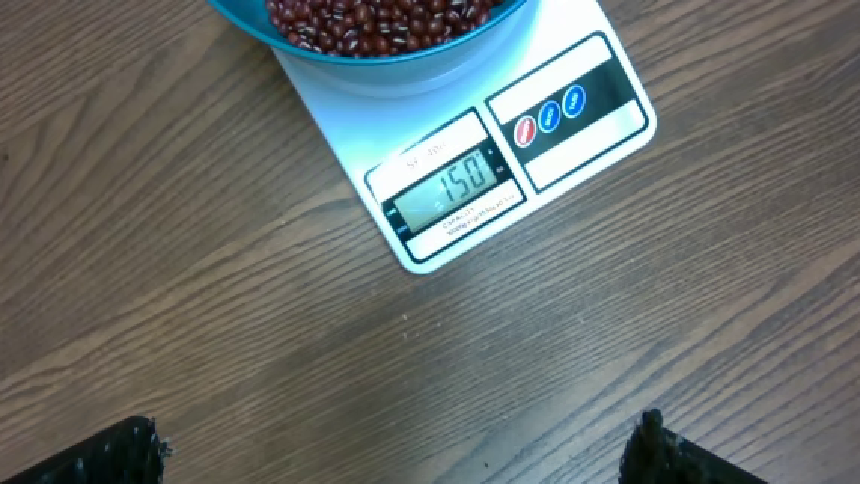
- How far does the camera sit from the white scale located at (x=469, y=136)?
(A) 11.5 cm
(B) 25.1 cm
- B
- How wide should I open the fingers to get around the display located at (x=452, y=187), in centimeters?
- 2.0 cm
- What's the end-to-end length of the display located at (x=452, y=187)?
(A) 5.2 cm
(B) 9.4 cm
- A
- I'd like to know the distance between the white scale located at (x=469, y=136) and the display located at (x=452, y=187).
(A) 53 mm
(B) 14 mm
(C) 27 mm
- C
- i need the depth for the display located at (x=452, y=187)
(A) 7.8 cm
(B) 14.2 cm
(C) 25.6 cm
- C
